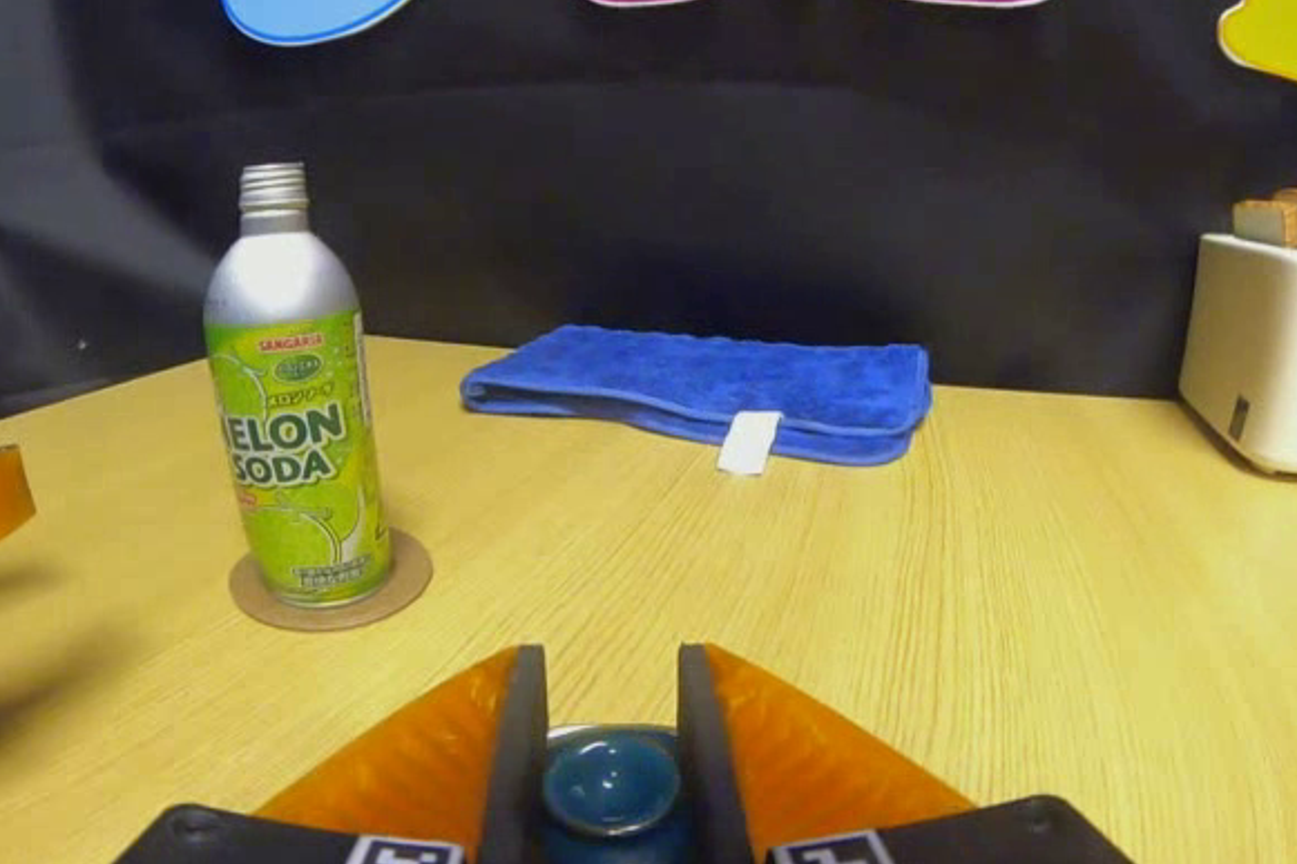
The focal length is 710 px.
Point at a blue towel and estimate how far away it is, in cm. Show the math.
Pixel: (657, 380)
Opposite edges: (465, 380), (927, 407)
Span in the image = √((927 - 465)² + (407 - 380)²) = 463 px
Physical span ≈ 37.5 cm
Distance = focal length · physical span / span in the image = 710 · 37.5 / 463 = 57.5 cm
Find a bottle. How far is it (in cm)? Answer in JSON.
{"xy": [280, 291], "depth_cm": 24.5}
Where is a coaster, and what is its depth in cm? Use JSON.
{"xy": [409, 577], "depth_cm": 31.7}
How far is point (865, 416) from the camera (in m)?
0.487
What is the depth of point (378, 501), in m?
0.295
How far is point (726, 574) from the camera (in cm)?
32.7
